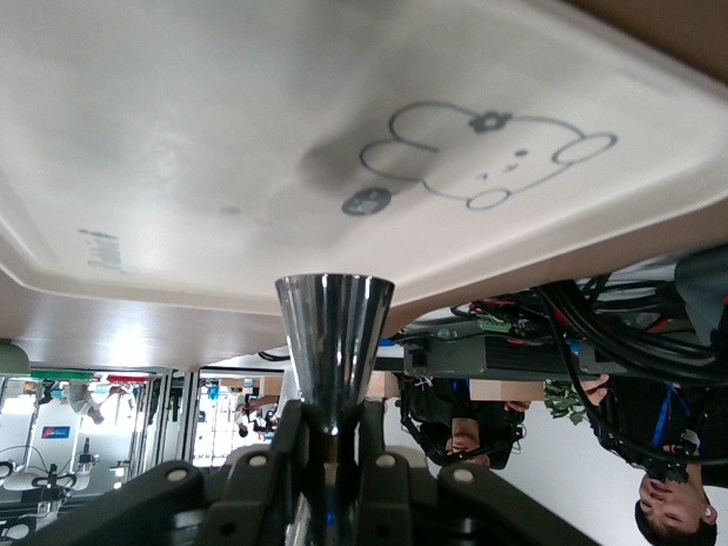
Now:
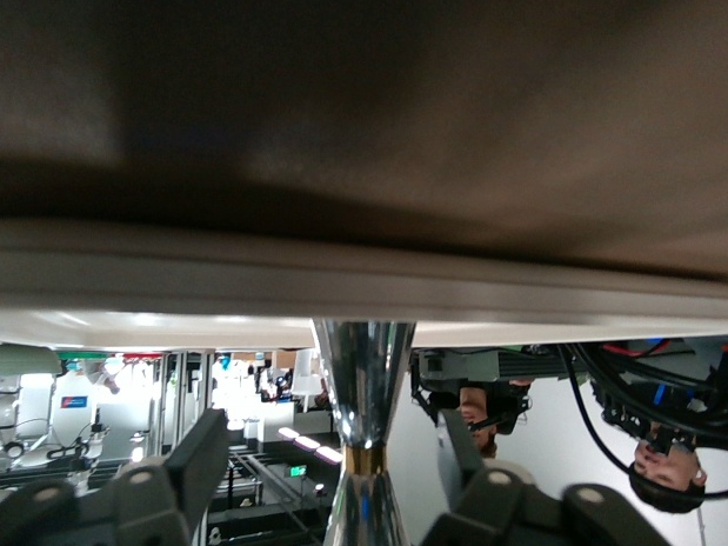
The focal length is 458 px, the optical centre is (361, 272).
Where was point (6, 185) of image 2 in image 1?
out of view
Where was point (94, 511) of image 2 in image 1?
on the gripper
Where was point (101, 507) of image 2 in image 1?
on the gripper
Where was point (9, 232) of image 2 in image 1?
out of view
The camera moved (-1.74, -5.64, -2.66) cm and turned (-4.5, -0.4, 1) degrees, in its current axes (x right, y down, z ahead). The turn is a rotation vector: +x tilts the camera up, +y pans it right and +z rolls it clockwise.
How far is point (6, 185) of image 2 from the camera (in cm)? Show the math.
Same point in image 1: out of view, so can't triangulate
Depth by eye ≈ 5.5 cm
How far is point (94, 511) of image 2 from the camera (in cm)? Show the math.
Same point in image 1: it moves with the camera, so can't triangulate
Depth by eye ≈ 10.2 cm
